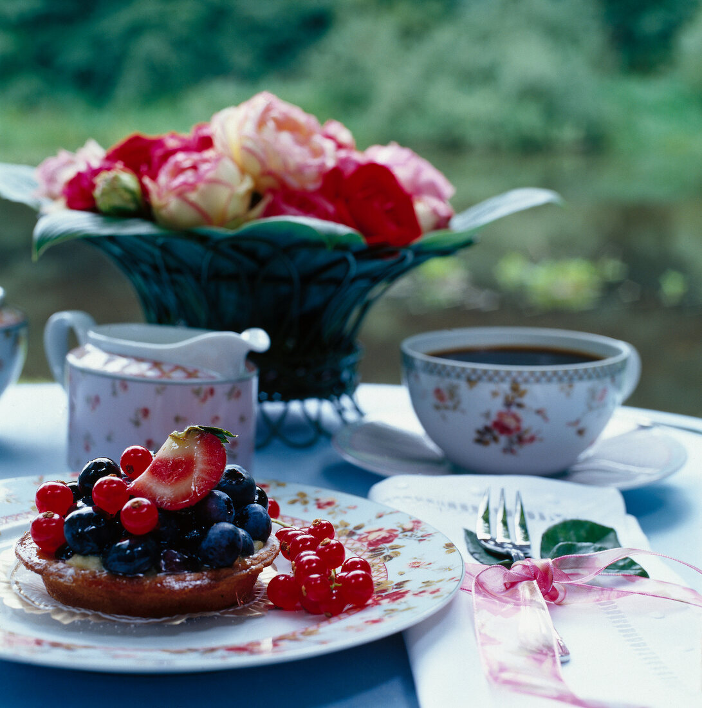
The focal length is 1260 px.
How far back from the lens is the silver fork at <507, 540>? Tell me briefly.
About 47.4 cm from the camera.

depth from camera for the tart crust at <147, 586>
Tell me briefly.
About 40.8 cm.

is the berry tart at <153, 531> further away than 20 cm from cam
Yes or no?
yes

Give me the range from the camera to the sliced strawberry at <184, 468>. Tell me briefly.
42.7 cm or so.

Which is more close to camera, the point at <99, 513> or the coffee cup at <515, 393>? Tell me briefly.
The point at <99, 513>, by the look of it.

How far off is the porcelain saucer at <592, 468> from whoever took this picture? Tell me briefly.
Close to 59.0 cm.

If I'm looking through this camera, how far away is the point at <232, 607>? Tell me briefly.
Close to 42.4 cm.

What's the depth of the point at <424, 496> in this frame? Tell me briefly.
Its depth is about 52.9 cm.

